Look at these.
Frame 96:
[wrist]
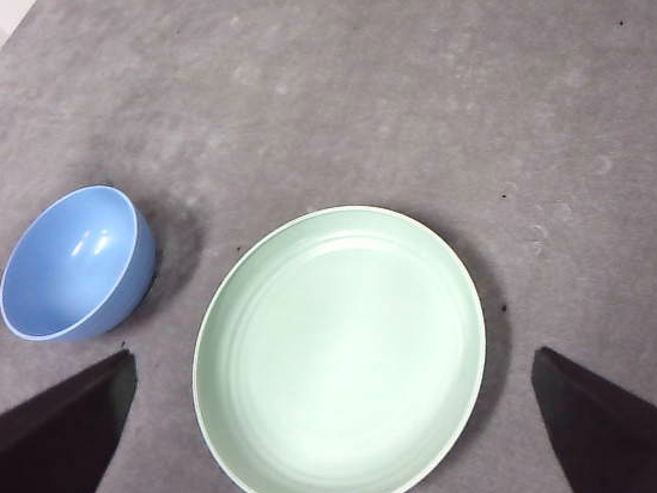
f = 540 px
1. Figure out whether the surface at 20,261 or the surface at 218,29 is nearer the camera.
The surface at 20,261
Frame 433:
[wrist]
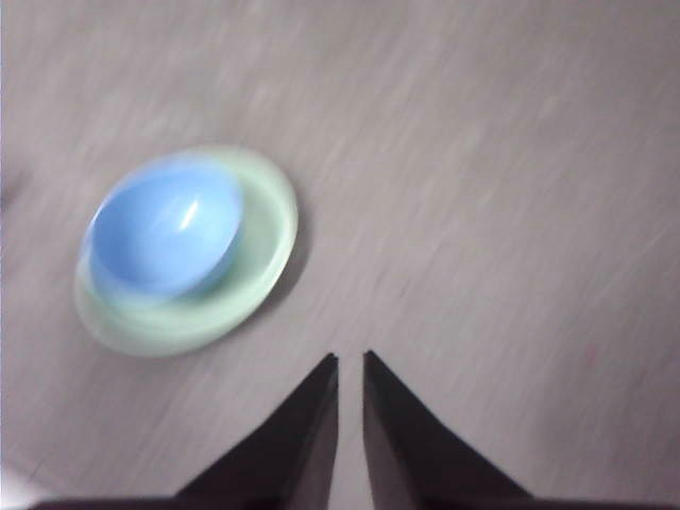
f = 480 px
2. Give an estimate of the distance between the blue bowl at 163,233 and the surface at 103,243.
Roughly 5.6 cm
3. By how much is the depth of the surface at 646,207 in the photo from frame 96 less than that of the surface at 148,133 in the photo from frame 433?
22.9 cm
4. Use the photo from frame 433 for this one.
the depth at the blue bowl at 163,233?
Roughly 47.0 cm
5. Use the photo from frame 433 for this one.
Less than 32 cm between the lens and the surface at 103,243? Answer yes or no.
No
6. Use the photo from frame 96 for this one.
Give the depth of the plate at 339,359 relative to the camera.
Roughly 36.0 cm
